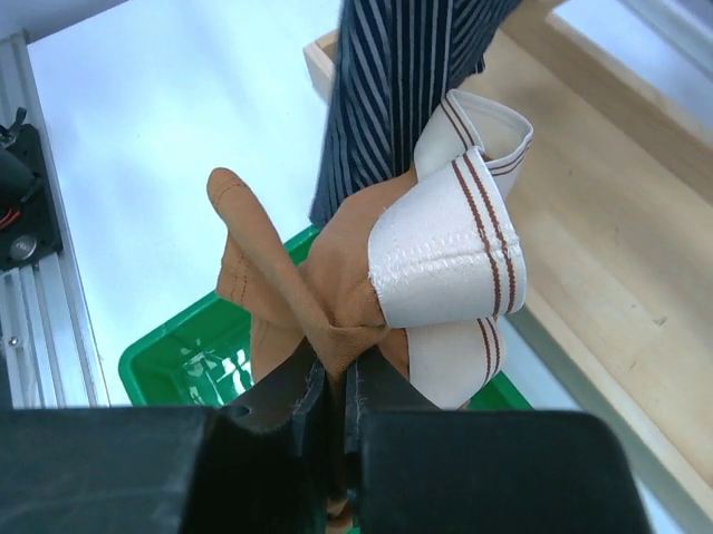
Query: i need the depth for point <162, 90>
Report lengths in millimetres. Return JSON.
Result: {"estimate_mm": 558}
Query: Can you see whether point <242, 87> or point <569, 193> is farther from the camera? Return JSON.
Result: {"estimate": "point <242, 87>"}
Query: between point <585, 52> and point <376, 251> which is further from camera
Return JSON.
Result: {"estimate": "point <585, 52>"}
